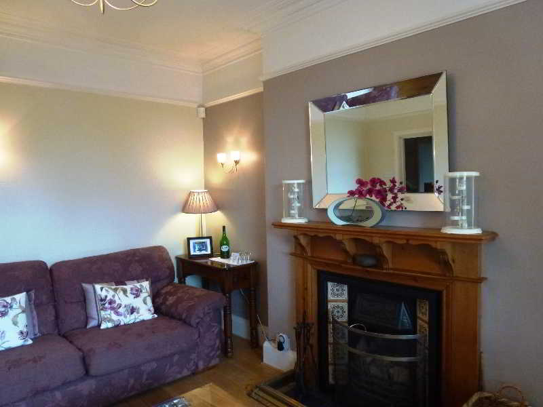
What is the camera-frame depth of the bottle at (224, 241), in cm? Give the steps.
Opposite edges: (224, 225), (224, 258)
Real size parallel to the image plane ≈ 33.0 cm
Size in pixels = 258 − 225 = 33 px
Focal length ≈ 380 px
Distance = focal length × real size / size in pixels = 380 × 33.0 / 33 = 380.0 cm
